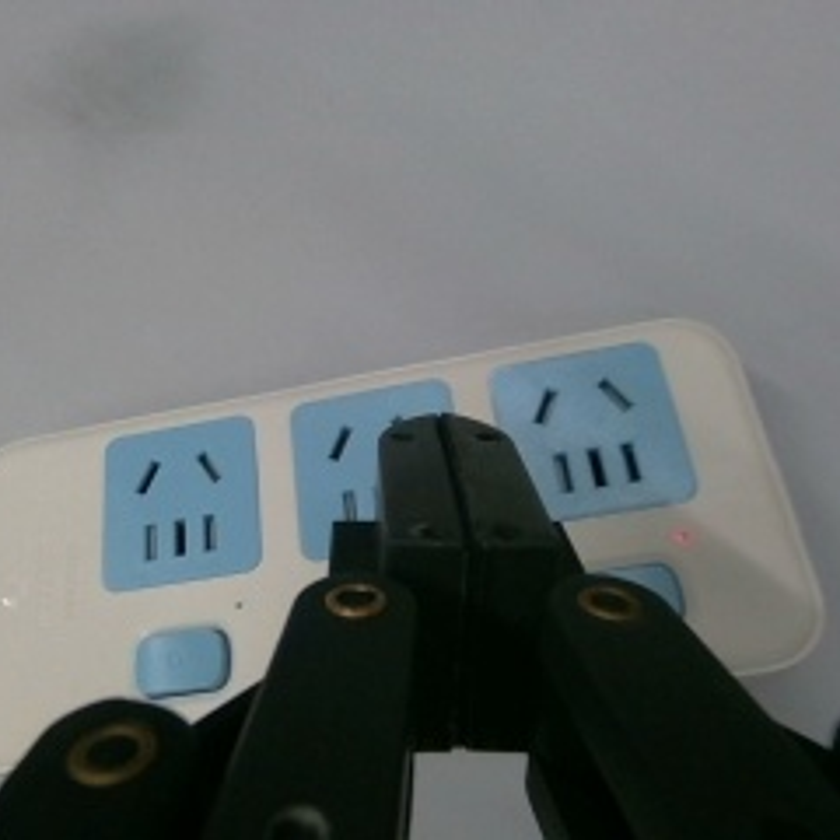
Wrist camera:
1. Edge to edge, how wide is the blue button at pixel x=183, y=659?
0.4 inches
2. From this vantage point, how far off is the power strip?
6.2 inches
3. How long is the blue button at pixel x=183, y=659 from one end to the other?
0.7 inches
